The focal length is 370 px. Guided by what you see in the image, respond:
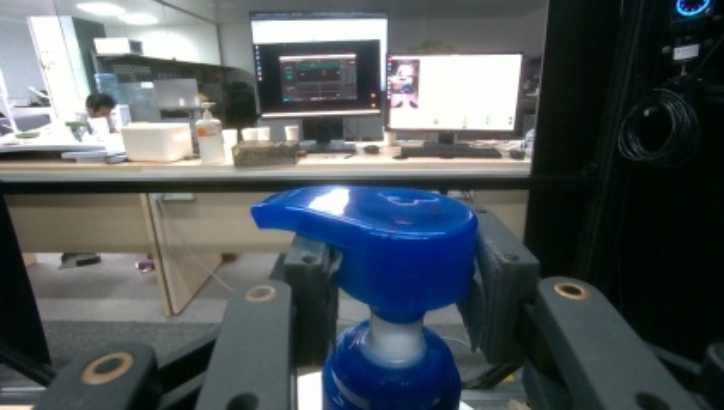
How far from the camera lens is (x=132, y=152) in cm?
155.4

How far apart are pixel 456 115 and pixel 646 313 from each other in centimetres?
104.4

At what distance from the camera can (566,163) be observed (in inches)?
42.96

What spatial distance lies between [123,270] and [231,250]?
975 millimetres

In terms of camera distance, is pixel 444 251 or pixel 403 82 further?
pixel 403 82

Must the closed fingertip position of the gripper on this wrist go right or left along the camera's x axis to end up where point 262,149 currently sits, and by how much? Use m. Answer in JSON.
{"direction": "left", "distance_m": 0.424}

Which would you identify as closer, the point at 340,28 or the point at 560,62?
the point at 560,62

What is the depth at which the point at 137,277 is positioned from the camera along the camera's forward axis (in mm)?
2092

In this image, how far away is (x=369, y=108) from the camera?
1814 mm

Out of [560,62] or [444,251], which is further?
[560,62]

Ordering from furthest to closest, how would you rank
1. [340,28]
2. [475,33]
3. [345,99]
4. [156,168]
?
[475,33] > [340,28] > [345,99] > [156,168]

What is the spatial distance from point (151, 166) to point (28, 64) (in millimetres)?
4714

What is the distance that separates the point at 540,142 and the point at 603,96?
0.196 meters

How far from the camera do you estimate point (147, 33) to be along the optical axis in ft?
14.475

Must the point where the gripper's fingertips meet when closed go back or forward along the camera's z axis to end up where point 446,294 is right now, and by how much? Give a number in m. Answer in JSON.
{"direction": "back", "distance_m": 0.030}

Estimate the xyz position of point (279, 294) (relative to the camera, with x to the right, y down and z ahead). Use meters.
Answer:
(-0.016, 0.017, 0.071)

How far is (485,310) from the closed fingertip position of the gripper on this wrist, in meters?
0.040

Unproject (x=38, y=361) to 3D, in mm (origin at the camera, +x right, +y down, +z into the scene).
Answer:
(-1114, 539, 1273)

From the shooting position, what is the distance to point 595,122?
1.040 meters

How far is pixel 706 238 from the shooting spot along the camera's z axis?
86.9 cm

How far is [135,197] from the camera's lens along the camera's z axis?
1.577m

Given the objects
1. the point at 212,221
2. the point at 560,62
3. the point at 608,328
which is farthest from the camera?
the point at 212,221

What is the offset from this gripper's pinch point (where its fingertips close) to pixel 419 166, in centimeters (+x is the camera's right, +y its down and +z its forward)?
(22.1, -16.0, 136.9)

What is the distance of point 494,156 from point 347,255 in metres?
1.608

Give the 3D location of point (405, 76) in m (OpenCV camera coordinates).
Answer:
(0.198, -0.580, 1.667)

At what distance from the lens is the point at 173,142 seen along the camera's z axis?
5.060 feet

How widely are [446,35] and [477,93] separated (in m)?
2.496
